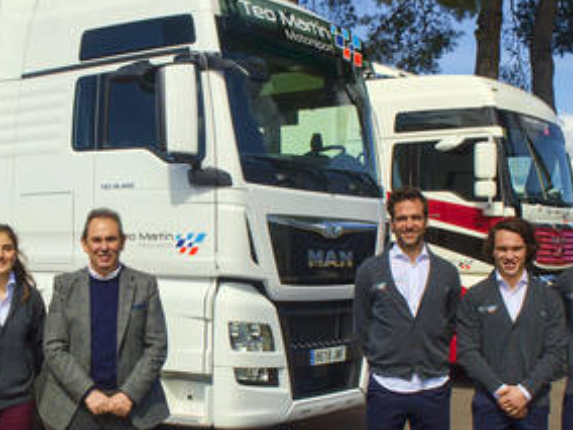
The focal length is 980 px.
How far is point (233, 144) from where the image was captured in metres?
6.53

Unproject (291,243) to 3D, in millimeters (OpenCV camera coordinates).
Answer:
(28, 195, 6788)

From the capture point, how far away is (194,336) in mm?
6432

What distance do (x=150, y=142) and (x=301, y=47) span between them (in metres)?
1.60

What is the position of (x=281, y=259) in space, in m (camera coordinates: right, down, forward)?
(-0.04, 0.30, 6.70)

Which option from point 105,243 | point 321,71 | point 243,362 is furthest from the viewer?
point 321,71

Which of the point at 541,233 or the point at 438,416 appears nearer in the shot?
the point at 438,416

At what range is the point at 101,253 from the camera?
442cm

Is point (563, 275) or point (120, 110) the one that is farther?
point (120, 110)

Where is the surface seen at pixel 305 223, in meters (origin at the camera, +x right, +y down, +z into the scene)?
(0.13, 0.06, 6.92)

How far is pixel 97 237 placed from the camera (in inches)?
174

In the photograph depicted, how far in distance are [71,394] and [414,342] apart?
1.59 m

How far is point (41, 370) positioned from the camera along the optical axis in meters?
4.50

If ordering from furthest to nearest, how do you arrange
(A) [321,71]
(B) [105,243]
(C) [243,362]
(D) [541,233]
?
(D) [541,233] → (A) [321,71] → (C) [243,362] → (B) [105,243]

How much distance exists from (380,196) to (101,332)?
380cm

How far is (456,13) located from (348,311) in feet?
29.5

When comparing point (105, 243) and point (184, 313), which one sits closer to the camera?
point (105, 243)

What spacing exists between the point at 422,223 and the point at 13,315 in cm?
198

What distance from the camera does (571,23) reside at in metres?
18.4

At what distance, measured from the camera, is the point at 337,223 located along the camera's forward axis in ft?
23.7

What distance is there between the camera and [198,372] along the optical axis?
6.41 meters

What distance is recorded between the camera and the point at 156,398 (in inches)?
178

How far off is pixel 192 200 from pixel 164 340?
81.1 inches
